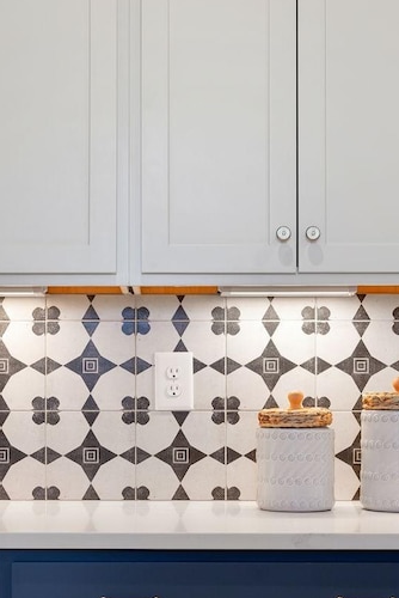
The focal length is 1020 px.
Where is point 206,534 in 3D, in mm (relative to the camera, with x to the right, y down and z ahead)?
(12, 435, 1886)

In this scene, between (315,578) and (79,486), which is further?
(79,486)

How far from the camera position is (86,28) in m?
2.13

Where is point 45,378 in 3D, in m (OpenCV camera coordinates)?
(-0.37, 0.19, 2.41)

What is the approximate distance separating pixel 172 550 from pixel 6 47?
3.55 ft

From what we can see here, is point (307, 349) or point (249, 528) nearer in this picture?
point (249, 528)

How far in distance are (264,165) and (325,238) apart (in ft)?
0.65

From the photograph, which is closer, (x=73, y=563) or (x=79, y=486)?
(x=73, y=563)

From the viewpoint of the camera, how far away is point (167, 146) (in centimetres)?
214

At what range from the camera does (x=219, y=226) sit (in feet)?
7.03

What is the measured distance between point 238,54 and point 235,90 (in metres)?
0.08

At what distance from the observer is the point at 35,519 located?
2.05 meters

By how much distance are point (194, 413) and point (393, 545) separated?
0.67m

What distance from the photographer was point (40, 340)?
7.94 ft

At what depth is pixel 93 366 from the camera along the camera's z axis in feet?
7.94

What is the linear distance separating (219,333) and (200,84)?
0.61 meters

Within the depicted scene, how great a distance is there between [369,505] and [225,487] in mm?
353

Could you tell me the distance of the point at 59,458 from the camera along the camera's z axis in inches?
94.4

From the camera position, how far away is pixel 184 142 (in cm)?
214

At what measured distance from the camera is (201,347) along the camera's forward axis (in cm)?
244

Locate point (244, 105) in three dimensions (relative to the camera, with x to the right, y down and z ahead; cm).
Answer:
(9, -40, 215)
